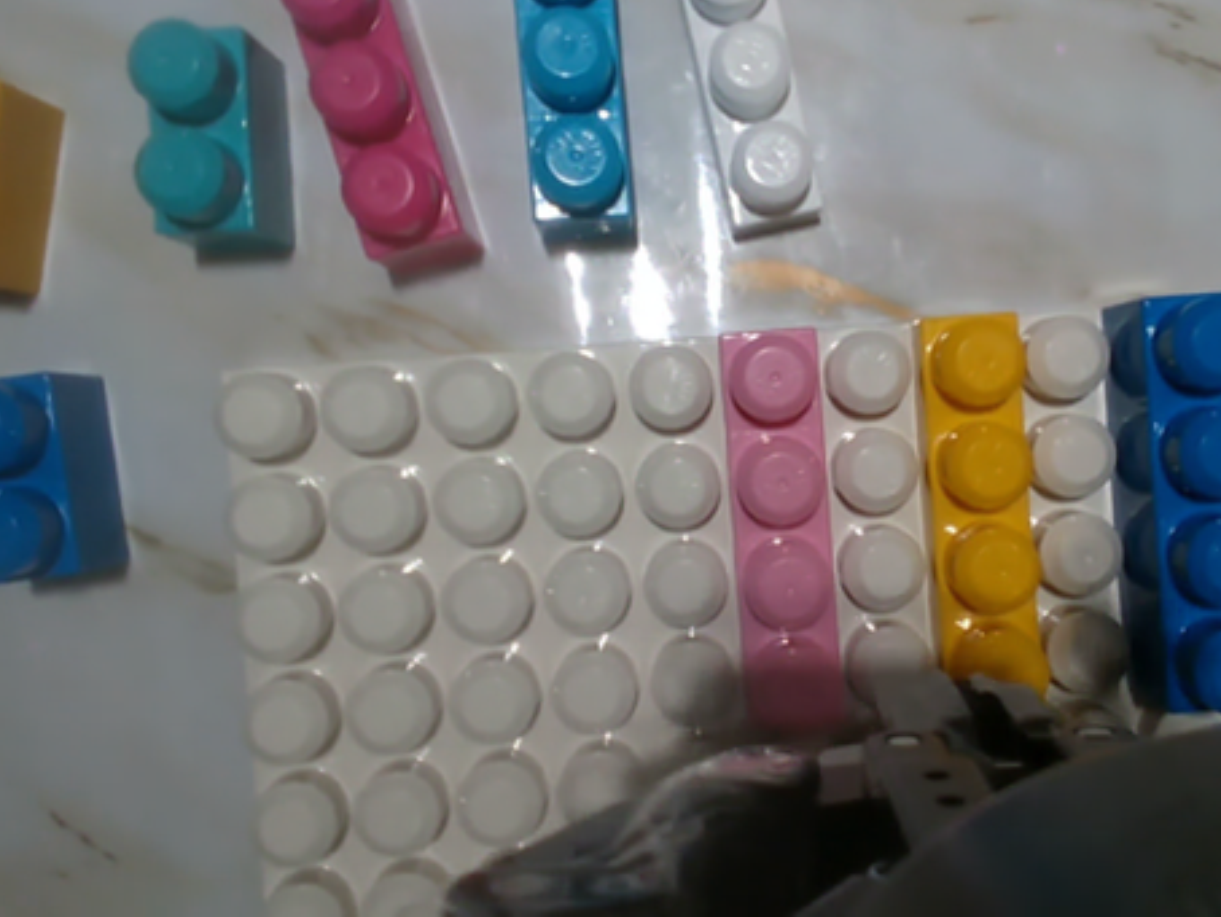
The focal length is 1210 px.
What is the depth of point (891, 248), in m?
0.43
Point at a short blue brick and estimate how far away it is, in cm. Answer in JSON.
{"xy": [22, 423], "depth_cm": 36.2}
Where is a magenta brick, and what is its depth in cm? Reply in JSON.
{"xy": [369, 87], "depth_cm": 36.0}
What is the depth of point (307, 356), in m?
0.42
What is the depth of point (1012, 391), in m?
0.38
